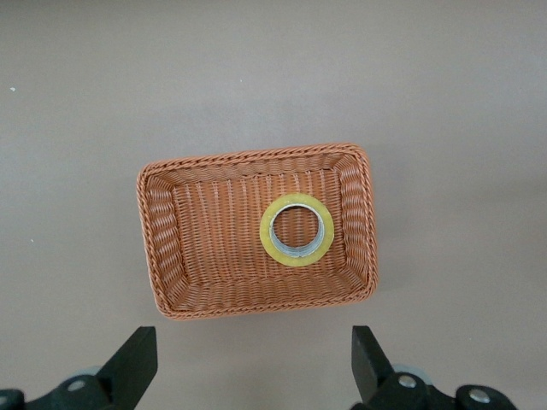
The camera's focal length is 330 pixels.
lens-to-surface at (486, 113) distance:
21 in.
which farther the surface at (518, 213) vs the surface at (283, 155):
The surface at (518, 213).
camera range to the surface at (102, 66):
20 in.
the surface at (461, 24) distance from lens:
21 in.
